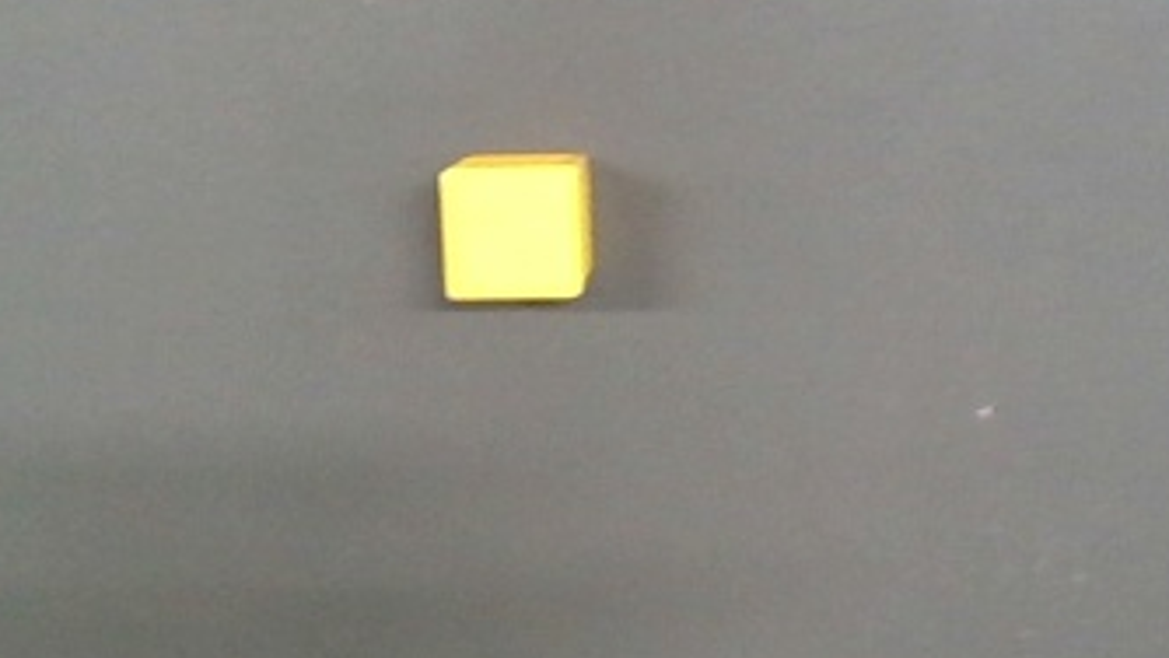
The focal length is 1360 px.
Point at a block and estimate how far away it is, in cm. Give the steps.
Pixel: (516, 208)
Endpoints: (442, 227), (589, 227)
Apparent size = 589 - 442 = 147 px
Physical size: about 5.5 cm
Depth = focal length * physical size / apparent size = 1360 * 5.5 / 147 = 50.9 cm
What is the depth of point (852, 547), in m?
0.583
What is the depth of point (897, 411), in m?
0.571
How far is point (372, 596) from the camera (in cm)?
59.0
